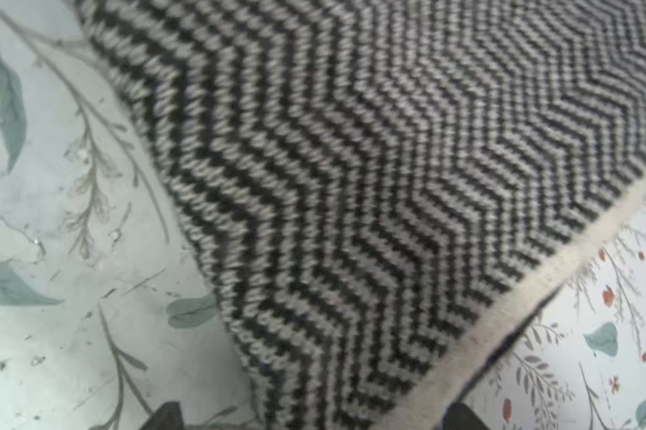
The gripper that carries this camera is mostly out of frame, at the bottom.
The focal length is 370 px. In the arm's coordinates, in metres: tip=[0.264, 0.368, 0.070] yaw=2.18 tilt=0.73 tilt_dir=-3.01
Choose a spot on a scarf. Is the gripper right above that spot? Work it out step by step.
Scarf: pixel (391, 122)
Going straight down, the gripper lands at: (270, 384)
Gap right in the picture: about 0.046 m
Gap up in the picture: about 0.098 m
Picture right, in the arm's axes = (cos(yaw), sin(yaw)) = (cos(2.18), sin(2.18)) = (-0.572, 0.820)
Picture up, in the arm's axes = (-sin(yaw), cos(yaw)) = (-0.820, -0.572)
Move = gap right * picture right + gap up * picture up = 0.046 * (-0.572, 0.820) + 0.098 * (-0.820, -0.572) = (-0.107, -0.018) m
New position = tip + move = (0.264, 0.368) + (-0.107, -0.018) = (0.157, 0.350) m
Distance to move = sqrt((-0.107)^2 + (-0.018)^2) = 0.109 m
Lined up (within 0.02 m)? 0.109 >= 0.02, so no
